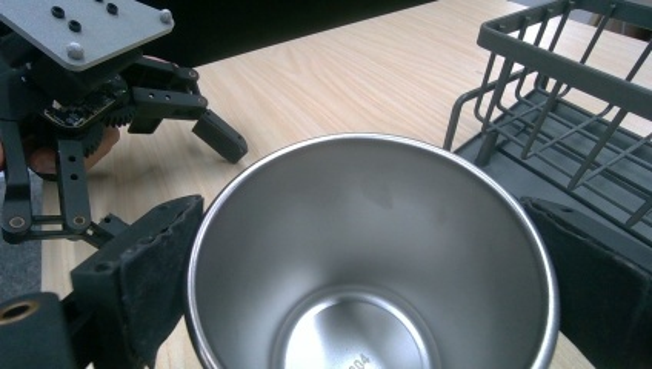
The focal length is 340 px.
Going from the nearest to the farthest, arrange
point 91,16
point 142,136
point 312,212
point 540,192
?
point 312,212 → point 91,16 → point 540,192 → point 142,136

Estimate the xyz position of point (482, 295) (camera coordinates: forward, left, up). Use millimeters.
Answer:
(84, -40, -28)

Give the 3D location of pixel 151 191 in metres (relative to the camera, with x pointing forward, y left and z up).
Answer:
(0.240, 0.125, -0.005)

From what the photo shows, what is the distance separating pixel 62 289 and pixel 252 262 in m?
0.167

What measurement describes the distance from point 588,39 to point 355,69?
281 millimetres

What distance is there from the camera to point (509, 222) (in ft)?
0.258

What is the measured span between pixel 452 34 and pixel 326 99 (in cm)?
20.7

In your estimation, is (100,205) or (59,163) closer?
(59,163)

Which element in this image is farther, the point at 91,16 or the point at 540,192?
the point at 540,192

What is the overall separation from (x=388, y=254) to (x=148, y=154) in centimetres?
23.6

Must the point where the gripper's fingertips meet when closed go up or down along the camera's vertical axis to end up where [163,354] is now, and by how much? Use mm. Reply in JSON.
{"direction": "down", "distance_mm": 77}

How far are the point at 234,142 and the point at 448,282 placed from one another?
19.0 cm

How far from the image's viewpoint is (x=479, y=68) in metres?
0.346

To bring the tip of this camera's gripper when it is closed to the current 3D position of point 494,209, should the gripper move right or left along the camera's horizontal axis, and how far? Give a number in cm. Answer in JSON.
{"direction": "right", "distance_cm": 3.3}

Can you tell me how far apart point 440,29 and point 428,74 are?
0.118 meters

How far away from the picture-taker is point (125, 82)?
199mm

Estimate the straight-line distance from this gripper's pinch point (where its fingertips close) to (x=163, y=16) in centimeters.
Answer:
13.7

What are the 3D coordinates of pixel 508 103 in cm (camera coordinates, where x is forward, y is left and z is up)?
(28.8, -15.8, 7.0)

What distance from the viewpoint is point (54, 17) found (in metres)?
0.138

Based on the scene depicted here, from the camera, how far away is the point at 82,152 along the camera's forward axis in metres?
0.175

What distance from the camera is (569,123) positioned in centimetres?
22.4

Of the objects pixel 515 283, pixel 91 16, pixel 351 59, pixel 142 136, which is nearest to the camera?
pixel 515 283

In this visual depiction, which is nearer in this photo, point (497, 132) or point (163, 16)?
point (163, 16)

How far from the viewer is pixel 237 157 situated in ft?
0.826

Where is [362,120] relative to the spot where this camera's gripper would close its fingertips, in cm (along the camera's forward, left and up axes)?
(17.7, -2.3, 6.2)

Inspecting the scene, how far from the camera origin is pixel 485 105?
29.6 cm

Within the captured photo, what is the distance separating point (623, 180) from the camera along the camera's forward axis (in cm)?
19.0
